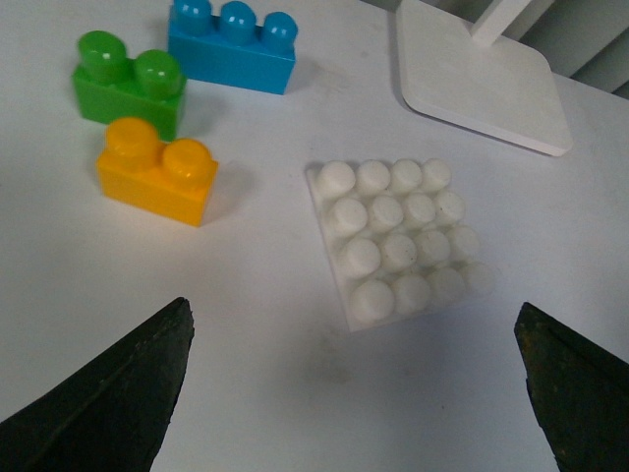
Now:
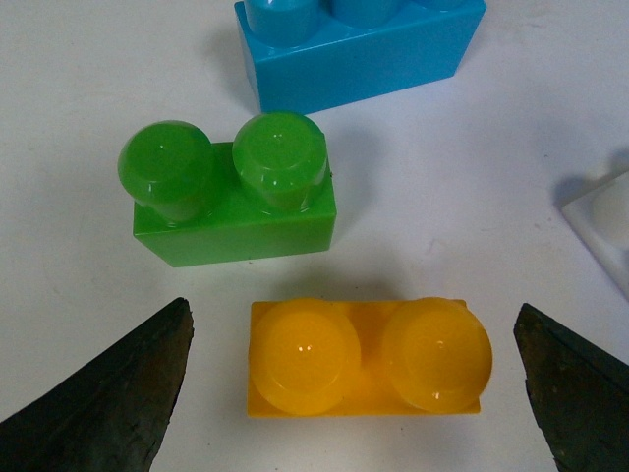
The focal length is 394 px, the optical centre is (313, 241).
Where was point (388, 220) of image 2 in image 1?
[213, 143]
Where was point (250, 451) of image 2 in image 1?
[87, 212]
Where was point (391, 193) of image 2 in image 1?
[221, 132]
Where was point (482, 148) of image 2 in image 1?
[280, 132]
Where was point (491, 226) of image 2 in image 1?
[266, 167]
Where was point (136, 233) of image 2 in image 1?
[72, 76]
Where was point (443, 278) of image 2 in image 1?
[229, 178]
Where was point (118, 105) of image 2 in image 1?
[83, 30]
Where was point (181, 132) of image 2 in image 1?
[114, 39]
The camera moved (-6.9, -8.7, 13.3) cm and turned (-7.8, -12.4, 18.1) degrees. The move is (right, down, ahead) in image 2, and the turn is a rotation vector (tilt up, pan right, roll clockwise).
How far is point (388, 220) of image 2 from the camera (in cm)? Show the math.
Match in image 1: (213, 143)
Lens distortion: small
With the camera's turn undone = (213, 143) rotated by (7.8, 12.4, -18.1) degrees = (263, 113)
Shift in x = 263 - 388 = -125 px
Pixels from centre = 263 - 313 = -50 px
Depth = (focal length * move right - pixels from centre * move ahead) / shift = (394 * (-6.9) - (-50) * 13.3) / (-125) = (-2718.6 - (-665)) / (-125) = -2053.6 / (-125) = 16.4 cm
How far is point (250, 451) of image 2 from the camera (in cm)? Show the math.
Match in image 1: (87, 212)
Lens distortion: small
With the camera's turn undone = (87, 212) rotated by (7.8, 12.4, -18.1) degrees = (181, 217)
Shift in y = 217 - 451 = -234 px
Pixels from centre = 217 - 241 = -24 px
Depth = (focal length * move down - pixels from centre * move ahead) / shift = (394 * (-8.7) - (-24) * 13.3) / (-234) = (-3427.8 - (-319.2)) / (-234) = -3108.6 / (-234) = 13.3 cm
